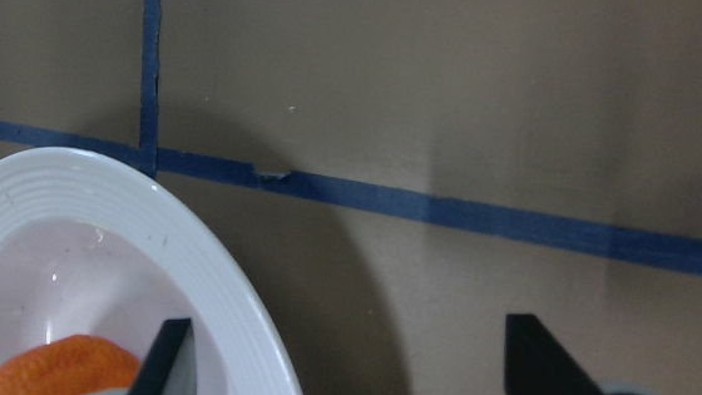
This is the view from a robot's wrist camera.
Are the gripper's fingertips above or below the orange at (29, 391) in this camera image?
above
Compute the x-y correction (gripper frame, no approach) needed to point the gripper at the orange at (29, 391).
left: 11.2 centimeters, down: 4.3 centimeters
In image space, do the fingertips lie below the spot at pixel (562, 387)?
no
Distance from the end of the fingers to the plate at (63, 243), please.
14.6 centimeters
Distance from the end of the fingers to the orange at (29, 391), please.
12.9 centimeters
